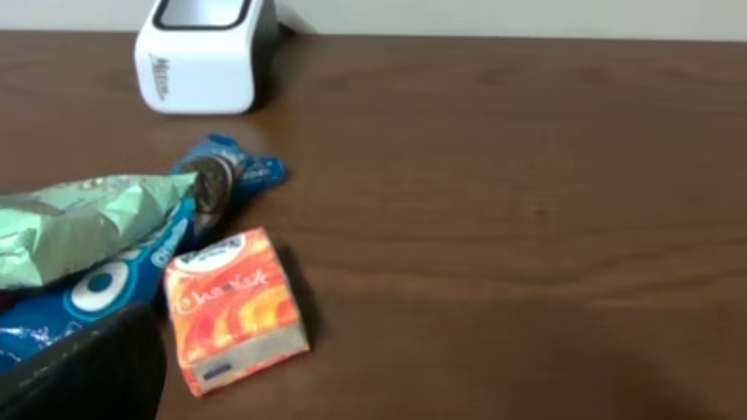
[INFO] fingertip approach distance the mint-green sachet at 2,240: 134 mm
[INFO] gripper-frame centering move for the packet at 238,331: 97 mm left, 117 mm down
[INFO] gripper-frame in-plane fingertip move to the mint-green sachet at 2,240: 188 mm left, 73 mm down
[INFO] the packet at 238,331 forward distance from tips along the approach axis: 131 mm
